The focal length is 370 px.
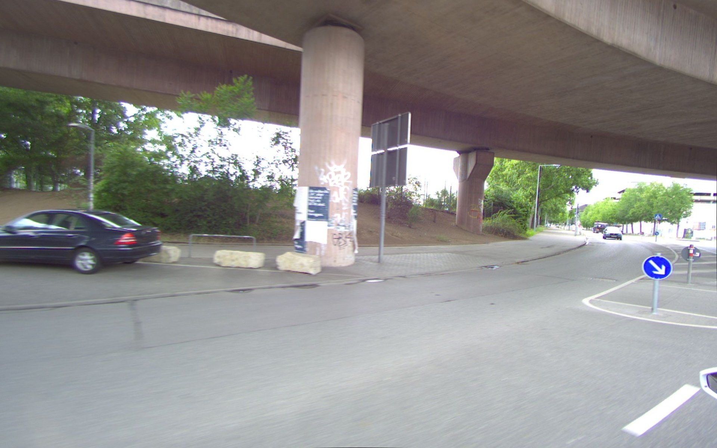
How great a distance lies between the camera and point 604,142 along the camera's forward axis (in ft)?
94.5

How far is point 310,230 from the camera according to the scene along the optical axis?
36.9 feet

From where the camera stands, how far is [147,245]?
30.7 feet

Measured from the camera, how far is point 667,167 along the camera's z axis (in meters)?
29.3

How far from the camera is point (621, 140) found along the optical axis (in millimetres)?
28874

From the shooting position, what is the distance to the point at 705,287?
9130 mm

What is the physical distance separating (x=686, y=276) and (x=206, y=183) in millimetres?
18949

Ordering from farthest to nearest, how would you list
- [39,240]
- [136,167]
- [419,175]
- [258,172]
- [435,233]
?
[419,175], [435,233], [258,172], [136,167], [39,240]

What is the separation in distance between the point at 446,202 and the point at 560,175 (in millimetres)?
20786

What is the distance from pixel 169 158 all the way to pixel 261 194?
13.9 ft

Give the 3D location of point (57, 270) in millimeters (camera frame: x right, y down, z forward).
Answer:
(-7046, 969, 8529)

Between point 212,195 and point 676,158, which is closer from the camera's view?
point 212,195

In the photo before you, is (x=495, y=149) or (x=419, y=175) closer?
(x=495, y=149)

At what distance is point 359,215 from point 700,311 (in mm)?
17638

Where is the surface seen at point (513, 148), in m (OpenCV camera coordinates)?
(11.47, -5.66, 27.63)

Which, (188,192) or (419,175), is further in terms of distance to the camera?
(419,175)

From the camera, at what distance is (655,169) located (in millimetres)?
31008

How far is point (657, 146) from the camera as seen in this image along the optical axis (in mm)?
29132

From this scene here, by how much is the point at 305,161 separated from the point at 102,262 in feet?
19.5

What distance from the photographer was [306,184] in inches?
441

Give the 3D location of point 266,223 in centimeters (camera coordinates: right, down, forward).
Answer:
(-471, -18, 1818)

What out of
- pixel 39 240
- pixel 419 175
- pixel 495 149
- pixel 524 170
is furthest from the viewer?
pixel 524 170

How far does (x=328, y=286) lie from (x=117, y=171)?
12.8m
